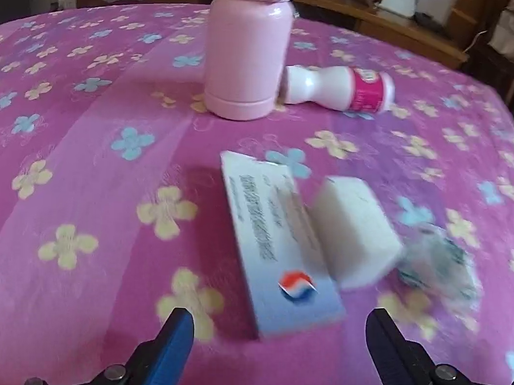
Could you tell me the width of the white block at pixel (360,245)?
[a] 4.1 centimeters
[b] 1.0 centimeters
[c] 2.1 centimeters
[a]
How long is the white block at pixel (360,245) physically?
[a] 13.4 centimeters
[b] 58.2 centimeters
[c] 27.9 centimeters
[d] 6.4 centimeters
[d]
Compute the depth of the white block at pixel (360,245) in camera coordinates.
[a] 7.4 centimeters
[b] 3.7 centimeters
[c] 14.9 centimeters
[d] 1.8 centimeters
[c]
